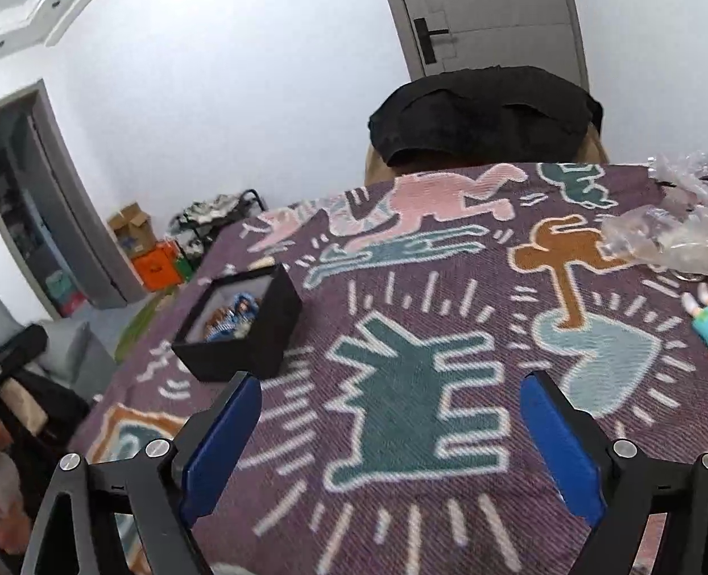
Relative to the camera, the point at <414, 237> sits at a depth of 0.443 m.
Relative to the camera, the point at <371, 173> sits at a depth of 0.731 m.
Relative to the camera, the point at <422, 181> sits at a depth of 0.503 m.
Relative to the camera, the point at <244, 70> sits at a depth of 1.534 m.
